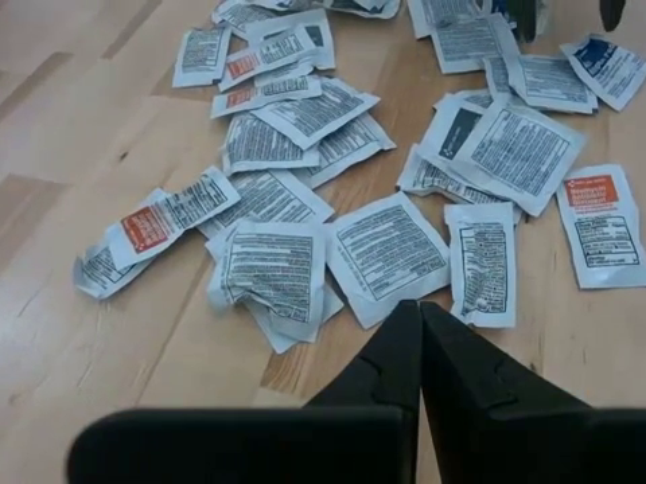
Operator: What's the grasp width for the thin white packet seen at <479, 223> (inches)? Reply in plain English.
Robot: I'd say 1.1 inches.
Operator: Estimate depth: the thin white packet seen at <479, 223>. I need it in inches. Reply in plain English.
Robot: It's roughly 7.8 inches from the lens.
